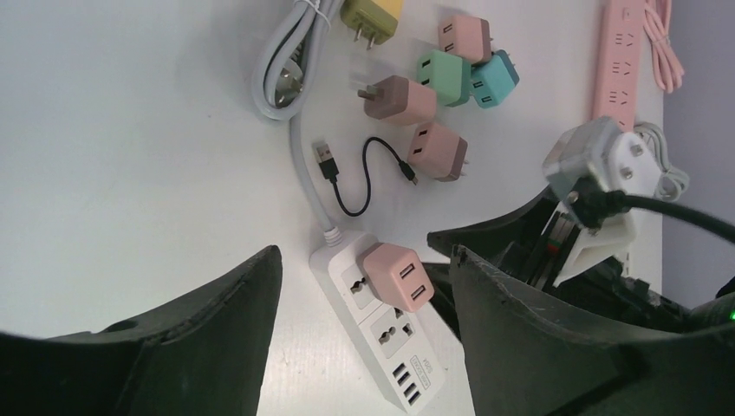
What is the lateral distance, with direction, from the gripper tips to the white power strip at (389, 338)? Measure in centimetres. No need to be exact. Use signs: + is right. 2
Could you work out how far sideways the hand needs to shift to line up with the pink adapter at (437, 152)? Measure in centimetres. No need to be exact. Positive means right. 6
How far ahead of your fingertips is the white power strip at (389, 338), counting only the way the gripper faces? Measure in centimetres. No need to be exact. 3
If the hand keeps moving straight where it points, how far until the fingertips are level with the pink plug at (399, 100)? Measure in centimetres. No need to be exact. 16
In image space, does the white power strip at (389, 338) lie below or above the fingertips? below
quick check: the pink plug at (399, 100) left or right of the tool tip right
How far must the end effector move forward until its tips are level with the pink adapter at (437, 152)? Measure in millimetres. 164
